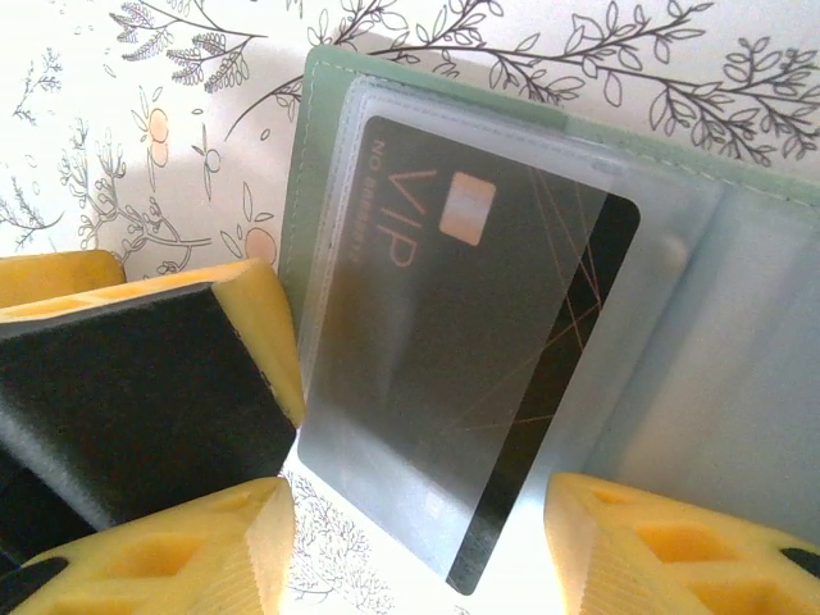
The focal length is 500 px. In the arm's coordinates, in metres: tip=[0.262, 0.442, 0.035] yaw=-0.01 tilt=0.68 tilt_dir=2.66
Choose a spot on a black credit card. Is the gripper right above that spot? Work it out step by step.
Black credit card: pixel (465, 256)
Where the gripper would land: (452, 473)
Offset right in the image ≈ 0.004 m
Offset up in the image ≈ 0.044 m
Image right, in the arm's axes = (cos(yaw), sin(yaw)) = (cos(-0.01), sin(-0.01)) = (1.000, -0.010)
Image up, in the arm's axes = (-sin(yaw), cos(yaw)) = (0.010, 1.000)
Move = offset right × image right + offset up × image up = 0.004 × (1.000, -0.010) + 0.044 × (0.010, 1.000) = (0.004, 0.044) m
Goal = tip + move = (0.262, 0.442) + (0.004, 0.044) = (0.266, 0.486) m
Distance to move = √(0.004² + 0.044²) = 0.044 m
Lined up (within 0.02 m)? 0.044 ≥ 0.02, so no
